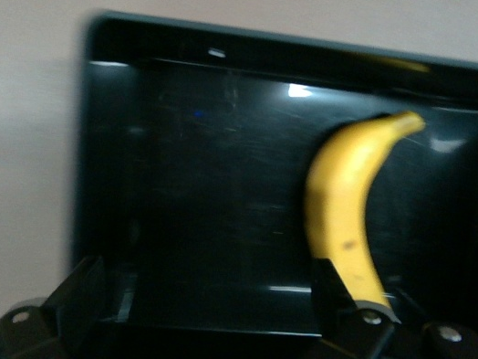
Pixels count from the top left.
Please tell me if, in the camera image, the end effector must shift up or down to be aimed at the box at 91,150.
up
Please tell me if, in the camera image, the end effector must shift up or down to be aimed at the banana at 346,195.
up
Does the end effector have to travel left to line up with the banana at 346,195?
No.
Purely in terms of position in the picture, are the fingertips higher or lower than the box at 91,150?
Lower.
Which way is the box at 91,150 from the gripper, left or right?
left
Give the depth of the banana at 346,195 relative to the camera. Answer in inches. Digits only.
10.1
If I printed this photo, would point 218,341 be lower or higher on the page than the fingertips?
Lower.
